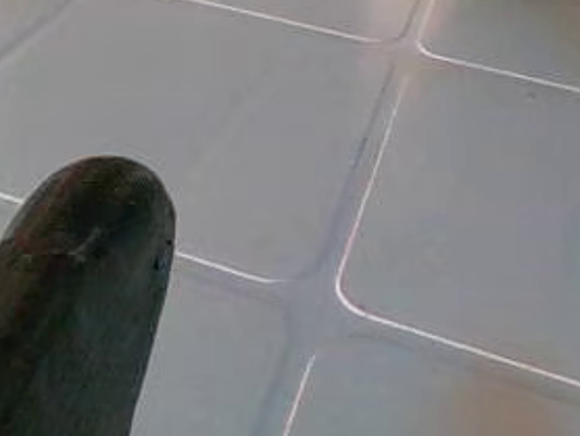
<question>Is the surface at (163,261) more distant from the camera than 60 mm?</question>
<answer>Yes.</answer>
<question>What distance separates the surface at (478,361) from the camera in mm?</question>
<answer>153 mm.</answer>
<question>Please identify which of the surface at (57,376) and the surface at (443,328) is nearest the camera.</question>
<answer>The surface at (57,376).</answer>
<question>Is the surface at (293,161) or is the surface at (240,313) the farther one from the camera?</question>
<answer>The surface at (293,161).</answer>
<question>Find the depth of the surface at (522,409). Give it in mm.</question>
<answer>145 mm.</answer>
